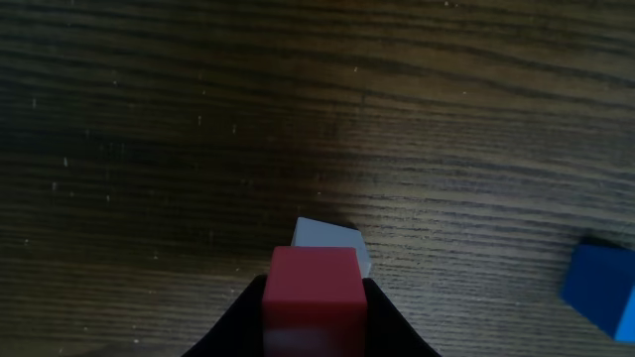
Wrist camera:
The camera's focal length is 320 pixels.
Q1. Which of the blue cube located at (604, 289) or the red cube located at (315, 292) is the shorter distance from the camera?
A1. red cube

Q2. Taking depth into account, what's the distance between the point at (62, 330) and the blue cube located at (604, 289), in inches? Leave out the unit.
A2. 8.7

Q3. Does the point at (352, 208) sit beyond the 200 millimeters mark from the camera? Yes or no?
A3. no

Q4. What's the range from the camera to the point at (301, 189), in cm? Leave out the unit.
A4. 12.6

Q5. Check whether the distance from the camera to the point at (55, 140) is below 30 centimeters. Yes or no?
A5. yes

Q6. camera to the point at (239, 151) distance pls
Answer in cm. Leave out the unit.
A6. 12.3

